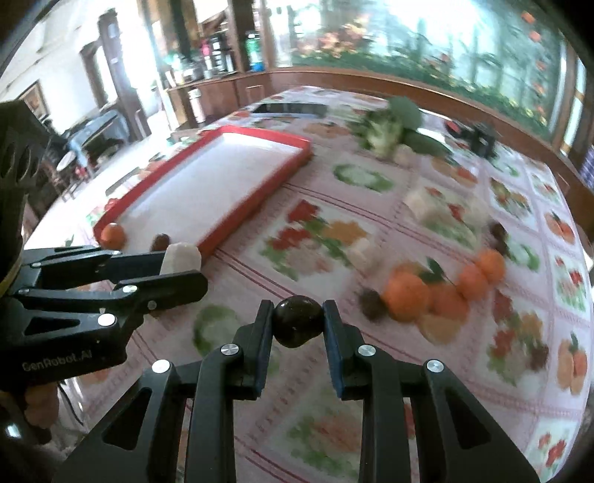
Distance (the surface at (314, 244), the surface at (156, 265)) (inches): 5.6
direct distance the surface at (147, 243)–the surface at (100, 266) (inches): 6.0
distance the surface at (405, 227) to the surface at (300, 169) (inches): 6.3
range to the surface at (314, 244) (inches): 8.7
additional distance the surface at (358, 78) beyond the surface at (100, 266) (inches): 32.7
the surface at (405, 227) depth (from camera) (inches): 8.8
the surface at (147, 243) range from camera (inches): 9.5
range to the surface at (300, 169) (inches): 11.9
